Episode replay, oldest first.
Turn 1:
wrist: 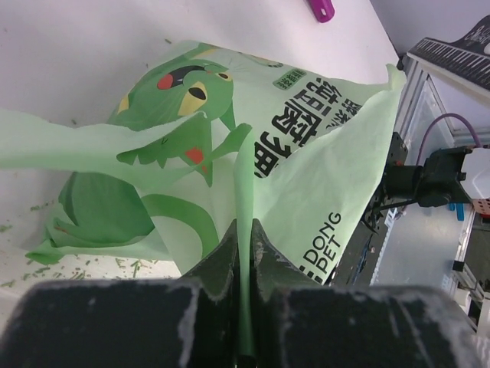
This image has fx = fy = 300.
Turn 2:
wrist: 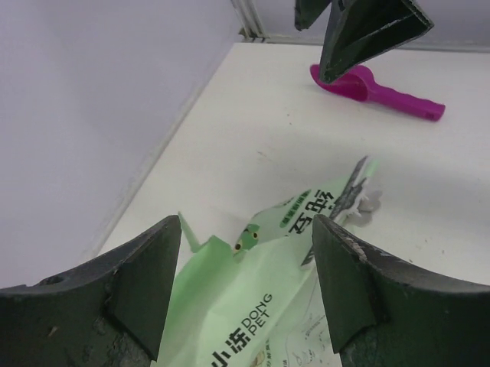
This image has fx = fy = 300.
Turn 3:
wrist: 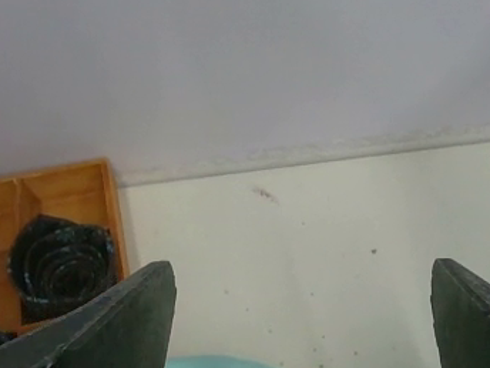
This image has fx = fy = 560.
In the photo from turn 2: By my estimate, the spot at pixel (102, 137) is 21.6 in from the camera.
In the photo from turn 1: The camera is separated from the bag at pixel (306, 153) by 7.0 in.
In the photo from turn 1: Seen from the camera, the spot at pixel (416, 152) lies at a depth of 26.2 in.
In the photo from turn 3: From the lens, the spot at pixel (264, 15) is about 19.4 in away.
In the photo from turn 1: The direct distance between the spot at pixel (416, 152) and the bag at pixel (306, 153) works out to 23.5 in.
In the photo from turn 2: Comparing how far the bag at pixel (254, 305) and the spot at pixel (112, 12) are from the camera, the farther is the spot at pixel (112, 12).
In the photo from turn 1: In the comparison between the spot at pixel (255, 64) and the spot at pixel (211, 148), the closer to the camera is the spot at pixel (211, 148).
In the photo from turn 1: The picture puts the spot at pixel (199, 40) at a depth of 12.8 in.
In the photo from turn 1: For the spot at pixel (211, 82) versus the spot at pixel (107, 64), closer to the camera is the spot at pixel (211, 82).
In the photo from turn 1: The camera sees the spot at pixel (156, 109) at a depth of 7.2 in.
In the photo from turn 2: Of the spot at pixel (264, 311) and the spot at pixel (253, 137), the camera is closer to the spot at pixel (264, 311).
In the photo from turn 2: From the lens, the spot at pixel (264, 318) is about 9.1 in away.
